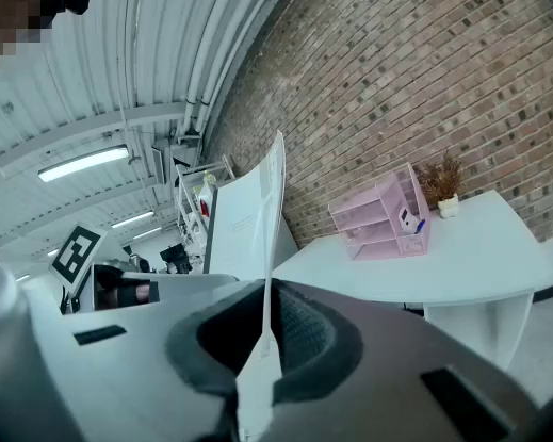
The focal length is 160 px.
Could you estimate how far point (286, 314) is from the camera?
0.312 feet

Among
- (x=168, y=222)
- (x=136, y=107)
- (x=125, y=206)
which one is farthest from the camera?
(x=168, y=222)

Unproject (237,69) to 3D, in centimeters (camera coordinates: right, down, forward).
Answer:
(-37.8, -146.9, 115.0)

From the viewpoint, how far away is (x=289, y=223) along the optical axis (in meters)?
1.512

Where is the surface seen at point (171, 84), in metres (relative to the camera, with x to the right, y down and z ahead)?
(-1.173, -1.490, 1.206)

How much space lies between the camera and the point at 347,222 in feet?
2.043

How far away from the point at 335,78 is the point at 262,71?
672mm

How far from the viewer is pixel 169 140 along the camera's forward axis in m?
1.925

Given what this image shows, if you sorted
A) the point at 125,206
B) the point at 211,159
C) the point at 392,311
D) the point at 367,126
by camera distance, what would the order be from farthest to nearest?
the point at 125,206
the point at 211,159
the point at 367,126
the point at 392,311

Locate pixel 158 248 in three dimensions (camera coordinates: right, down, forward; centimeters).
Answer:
(-361.0, 92.6, 426.6)

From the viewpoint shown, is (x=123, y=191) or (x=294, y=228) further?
(x=123, y=191)

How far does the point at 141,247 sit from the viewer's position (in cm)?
396.3

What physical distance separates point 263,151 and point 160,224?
401.9 centimetres

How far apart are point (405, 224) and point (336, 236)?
60.8 cm

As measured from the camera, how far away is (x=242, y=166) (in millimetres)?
1723

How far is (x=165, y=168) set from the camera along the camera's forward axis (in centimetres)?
232.7

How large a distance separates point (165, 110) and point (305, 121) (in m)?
1.679

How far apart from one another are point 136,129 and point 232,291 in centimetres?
265.3

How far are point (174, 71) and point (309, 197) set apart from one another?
1907 millimetres

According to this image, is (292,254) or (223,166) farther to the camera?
(223,166)

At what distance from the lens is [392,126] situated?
62.4 cm

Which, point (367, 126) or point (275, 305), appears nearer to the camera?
point (275, 305)

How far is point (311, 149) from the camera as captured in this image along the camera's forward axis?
102.8cm
